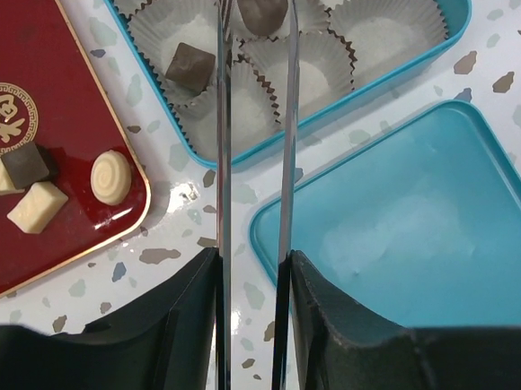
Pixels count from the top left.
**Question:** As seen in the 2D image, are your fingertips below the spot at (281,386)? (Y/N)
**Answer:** N.

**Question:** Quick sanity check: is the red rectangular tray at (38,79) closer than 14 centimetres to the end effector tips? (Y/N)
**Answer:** N.

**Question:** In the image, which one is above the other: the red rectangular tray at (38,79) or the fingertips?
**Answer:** The red rectangular tray at (38,79).

